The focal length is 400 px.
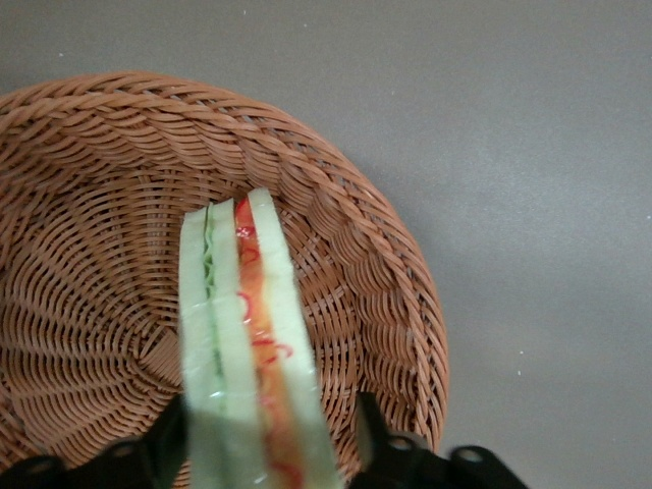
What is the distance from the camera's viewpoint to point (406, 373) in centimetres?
19.6

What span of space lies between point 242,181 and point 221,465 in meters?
0.128

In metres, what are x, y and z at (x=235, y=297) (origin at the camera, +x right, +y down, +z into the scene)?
(-0.038, 0.020, 0.161)

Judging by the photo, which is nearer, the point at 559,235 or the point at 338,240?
the point at 338,240

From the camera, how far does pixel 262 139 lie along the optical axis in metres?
0.169

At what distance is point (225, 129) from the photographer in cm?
17.3

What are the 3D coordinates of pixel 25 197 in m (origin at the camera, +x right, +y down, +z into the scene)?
(-0.153, -0.027, 0.199)

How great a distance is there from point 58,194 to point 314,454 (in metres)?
0.181

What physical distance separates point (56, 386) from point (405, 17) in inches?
11.25

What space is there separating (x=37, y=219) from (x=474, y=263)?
24.3cm

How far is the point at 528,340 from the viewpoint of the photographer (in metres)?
0.242

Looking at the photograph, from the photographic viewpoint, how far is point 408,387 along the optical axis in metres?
0.195

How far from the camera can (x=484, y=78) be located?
0.712 feet

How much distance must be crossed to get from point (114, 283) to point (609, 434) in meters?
0.318

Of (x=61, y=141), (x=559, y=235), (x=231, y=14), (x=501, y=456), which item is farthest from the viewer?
(x=501, y=456)

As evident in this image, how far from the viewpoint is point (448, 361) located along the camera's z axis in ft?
0.799

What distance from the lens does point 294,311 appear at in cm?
16.0

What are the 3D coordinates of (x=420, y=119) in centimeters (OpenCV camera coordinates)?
(5.1, -7.2, 22.0)

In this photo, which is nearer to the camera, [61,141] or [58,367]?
[61,141]

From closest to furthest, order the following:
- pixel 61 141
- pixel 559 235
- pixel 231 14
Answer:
pixel 61 141, pixel 231 14, pixel 559 235

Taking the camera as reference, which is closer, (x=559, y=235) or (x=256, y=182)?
(x=256, y=182)

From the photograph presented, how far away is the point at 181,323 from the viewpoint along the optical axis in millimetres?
160

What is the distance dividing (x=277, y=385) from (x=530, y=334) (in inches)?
6.73
